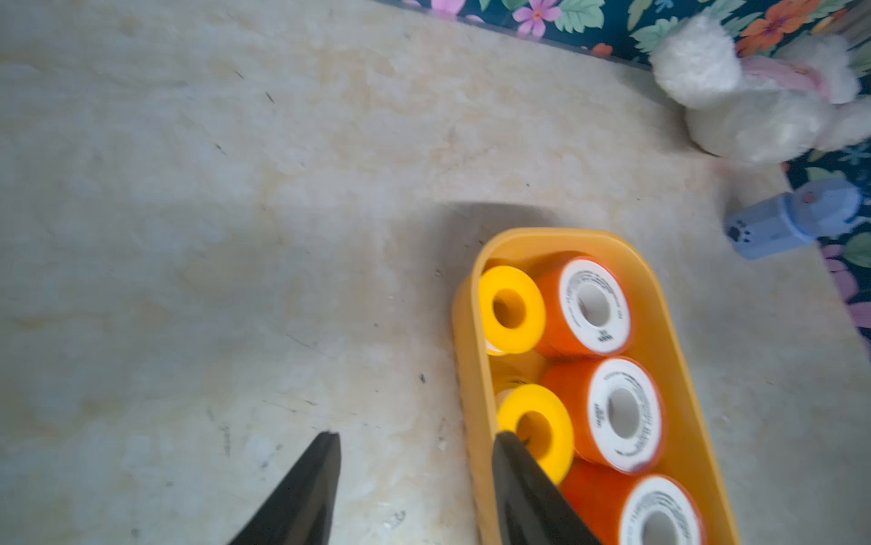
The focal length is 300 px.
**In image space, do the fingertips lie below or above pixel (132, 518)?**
Above.

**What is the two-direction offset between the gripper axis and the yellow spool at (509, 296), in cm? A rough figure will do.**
6 centimetres to the right and 3 centimetres down.

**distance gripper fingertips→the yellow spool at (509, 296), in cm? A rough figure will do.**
15 centimetres.

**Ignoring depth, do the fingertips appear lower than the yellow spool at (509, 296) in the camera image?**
Yes.

